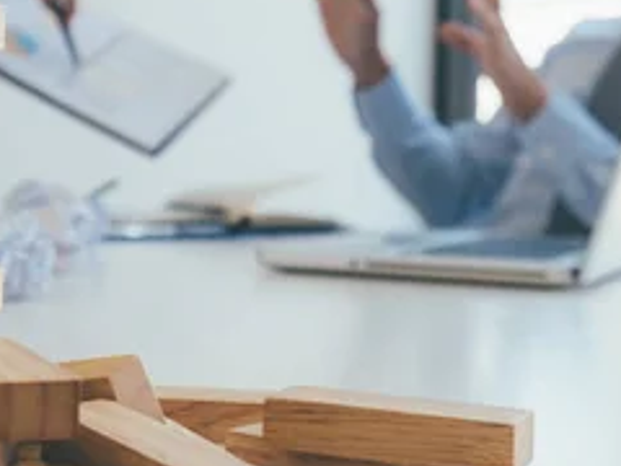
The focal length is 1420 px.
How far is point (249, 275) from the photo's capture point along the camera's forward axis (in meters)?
1.40

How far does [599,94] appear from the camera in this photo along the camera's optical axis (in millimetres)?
2195

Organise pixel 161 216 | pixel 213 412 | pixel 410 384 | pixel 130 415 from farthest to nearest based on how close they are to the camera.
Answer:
pixel 161 216
pixel 410 384
pixel 213 412
pixel 130 415

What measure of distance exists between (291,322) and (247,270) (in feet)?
1.24

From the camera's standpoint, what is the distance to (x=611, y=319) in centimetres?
116

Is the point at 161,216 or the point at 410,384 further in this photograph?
the point at 161,216

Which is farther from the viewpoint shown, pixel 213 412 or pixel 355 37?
pixel 355 37

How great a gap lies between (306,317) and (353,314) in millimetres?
44

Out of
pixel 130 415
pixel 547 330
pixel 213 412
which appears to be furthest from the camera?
pixel 547 330

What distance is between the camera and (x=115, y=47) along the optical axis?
176cm

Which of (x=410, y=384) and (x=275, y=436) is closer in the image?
(x=275, y=436)

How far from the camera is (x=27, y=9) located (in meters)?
1.92

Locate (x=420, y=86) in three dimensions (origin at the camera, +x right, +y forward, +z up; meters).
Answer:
(0.27, 3.51, 0.36)

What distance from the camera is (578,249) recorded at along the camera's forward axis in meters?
1.52

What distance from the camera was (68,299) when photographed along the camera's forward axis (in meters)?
1.15

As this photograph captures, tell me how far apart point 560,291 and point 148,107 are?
1.78ft

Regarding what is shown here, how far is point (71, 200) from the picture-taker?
4.54 feet

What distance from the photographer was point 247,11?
315 centimetres

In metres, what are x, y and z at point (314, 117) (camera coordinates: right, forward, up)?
(0.01, 3.27, 0.26)

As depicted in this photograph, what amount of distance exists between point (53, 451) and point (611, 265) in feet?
3.56

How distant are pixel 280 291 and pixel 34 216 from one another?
23cm

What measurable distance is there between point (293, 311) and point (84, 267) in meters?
0.30

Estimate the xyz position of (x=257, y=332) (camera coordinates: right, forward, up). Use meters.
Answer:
(-0.04, 1.01, -0.07)
